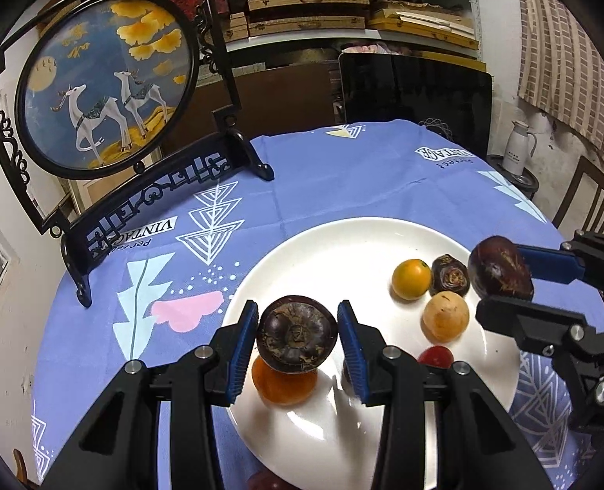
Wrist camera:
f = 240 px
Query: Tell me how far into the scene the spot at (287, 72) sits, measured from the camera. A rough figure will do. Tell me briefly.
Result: The depth of the spot at (287, 72) is 86 cm.
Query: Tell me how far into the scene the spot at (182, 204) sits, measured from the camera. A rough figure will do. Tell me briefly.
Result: The depth of the spot at (182, 204) is 39 cm.
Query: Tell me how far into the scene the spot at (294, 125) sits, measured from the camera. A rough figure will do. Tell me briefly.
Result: The depth of the spot at (294, 125) is 102 cm.
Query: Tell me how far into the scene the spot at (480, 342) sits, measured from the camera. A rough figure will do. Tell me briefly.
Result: The depth of the spot at (480, 342) is 16 cm.
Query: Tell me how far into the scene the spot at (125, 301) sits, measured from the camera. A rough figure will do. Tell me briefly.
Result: The depth of the spot at (125, 301) is 25 cm.
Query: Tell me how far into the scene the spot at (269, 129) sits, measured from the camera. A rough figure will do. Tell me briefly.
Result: The depth of the spot at (269, 129) is 101 cm.
